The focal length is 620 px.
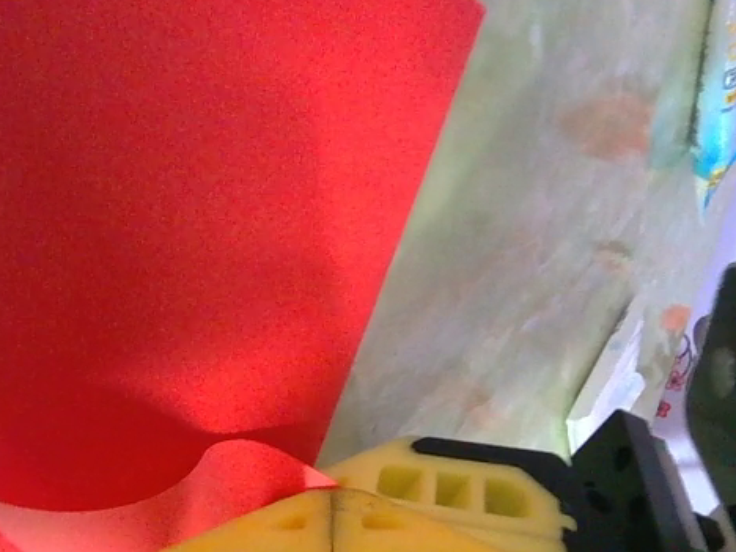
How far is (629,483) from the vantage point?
0.152m

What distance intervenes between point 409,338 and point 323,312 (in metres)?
0.043

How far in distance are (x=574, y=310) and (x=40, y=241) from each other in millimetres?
251

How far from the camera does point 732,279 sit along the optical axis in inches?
5.03

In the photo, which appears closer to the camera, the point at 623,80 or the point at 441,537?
the point at 441,537

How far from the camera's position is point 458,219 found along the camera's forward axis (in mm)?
176

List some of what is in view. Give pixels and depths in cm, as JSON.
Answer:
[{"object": "red sheet", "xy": [139, 197], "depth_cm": 9.3}]

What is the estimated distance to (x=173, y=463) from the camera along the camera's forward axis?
11.4 centimetres

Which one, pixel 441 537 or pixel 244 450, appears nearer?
pixel 441 537

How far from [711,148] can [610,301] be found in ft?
0.339

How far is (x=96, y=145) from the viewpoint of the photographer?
0.085 meters

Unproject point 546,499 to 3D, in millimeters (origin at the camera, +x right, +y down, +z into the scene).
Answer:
(40, 50, 140)

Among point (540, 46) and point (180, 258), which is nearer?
point (180, 258)

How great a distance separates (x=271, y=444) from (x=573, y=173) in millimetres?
158

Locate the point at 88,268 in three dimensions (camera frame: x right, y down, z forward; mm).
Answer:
(-41, -1, 89)

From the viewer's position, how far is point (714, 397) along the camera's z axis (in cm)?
13.4

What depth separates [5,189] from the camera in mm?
76

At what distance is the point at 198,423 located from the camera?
0.116 meters
